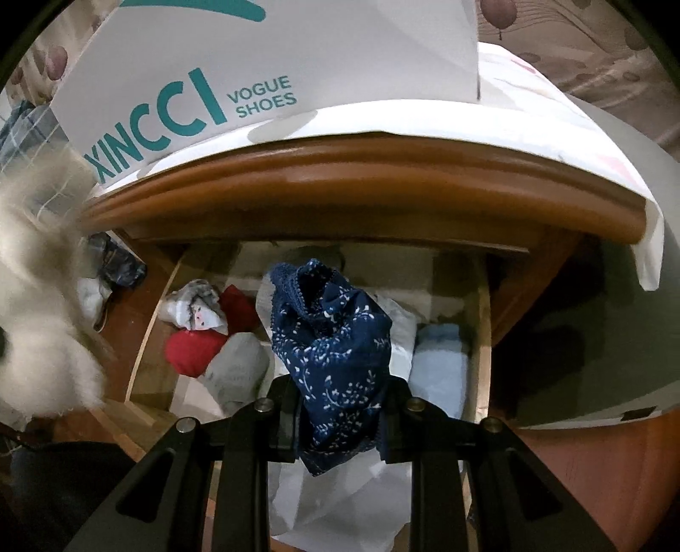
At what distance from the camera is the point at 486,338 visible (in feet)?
0.595

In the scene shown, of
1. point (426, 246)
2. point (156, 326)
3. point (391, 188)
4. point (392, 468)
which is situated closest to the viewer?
point (391, 188)

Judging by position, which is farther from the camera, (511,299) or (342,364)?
(511,299)

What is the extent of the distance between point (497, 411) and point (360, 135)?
529mm

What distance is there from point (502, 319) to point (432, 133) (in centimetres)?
19.7

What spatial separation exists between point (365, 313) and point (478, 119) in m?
0.086

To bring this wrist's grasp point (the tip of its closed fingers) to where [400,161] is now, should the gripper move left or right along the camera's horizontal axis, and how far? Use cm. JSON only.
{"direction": "right", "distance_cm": 2.0}

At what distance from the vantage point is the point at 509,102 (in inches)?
3.31

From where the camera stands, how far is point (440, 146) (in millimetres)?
74

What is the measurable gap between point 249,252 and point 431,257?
26.3cm

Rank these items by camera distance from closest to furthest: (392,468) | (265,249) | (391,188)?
(391,188) → (392,468) → (265,249)

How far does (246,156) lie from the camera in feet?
0.316

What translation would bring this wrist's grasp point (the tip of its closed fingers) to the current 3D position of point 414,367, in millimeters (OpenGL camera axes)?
(63, -31, -83)

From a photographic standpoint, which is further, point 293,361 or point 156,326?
point 156,326

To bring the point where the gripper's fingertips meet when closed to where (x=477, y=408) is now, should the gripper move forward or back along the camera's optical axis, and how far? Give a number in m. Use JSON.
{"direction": "forward", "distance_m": 0.028}

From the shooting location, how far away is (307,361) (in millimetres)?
86

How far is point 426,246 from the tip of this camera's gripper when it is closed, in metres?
0.089

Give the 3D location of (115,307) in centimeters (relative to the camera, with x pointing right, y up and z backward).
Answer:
(-95.6, -8.1, -81.5)

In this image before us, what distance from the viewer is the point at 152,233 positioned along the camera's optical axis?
21.6 cm

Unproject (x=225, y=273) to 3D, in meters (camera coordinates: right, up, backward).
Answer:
(-0.172, 0.023, -0.371)

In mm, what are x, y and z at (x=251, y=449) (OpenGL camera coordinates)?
(-25, -45, -60)

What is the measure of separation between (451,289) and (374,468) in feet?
0.694

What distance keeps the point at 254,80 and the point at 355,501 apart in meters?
0.327

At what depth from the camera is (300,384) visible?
87 millimetres

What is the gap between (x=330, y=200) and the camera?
9.9 cm

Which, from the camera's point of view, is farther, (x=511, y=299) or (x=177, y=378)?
(x=177, y=378)

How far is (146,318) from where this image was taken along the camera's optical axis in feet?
2.432
